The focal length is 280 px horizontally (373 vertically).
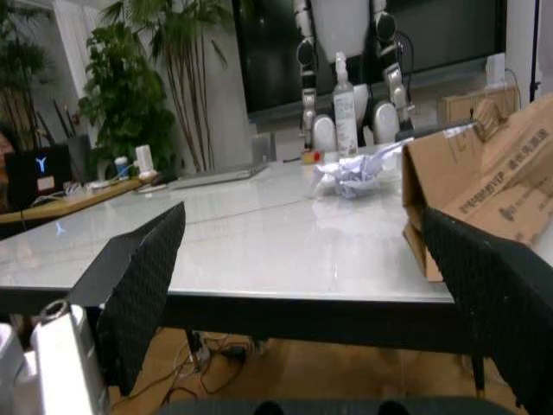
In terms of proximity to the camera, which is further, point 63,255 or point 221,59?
point 221,59

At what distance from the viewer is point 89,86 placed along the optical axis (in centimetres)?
275.8

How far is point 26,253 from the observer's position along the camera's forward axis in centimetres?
61.2

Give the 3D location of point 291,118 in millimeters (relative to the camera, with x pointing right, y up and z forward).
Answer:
(169, 630, 2606)

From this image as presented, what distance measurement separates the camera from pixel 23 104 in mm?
3176

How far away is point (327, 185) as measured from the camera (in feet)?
1.894

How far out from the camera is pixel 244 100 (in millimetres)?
2770

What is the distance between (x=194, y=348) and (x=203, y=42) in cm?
225.5

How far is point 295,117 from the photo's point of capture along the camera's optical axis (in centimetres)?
257.2

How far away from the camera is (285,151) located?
2.676 m

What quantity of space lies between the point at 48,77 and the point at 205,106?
203.8cm

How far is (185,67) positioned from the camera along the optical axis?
2741mm

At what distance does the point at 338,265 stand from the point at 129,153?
9.422ft

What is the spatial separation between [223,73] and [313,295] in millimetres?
2811

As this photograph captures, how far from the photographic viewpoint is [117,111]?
275.8cm

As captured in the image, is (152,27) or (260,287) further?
(152,27)

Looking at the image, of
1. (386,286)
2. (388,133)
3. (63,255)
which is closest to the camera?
(386,286)

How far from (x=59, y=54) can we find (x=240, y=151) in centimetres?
246.5

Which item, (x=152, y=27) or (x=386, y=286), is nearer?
(x=386, y=286)

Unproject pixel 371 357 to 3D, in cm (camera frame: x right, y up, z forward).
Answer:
(46.4, -52.6, 132.4)

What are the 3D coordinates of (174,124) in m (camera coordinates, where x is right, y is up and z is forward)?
(-1.100, 0.715, 3.129)

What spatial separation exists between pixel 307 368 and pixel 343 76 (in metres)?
1.020

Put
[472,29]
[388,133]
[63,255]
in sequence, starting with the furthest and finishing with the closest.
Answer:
1. [472,29]
2. [388,133]
3. [63,255]
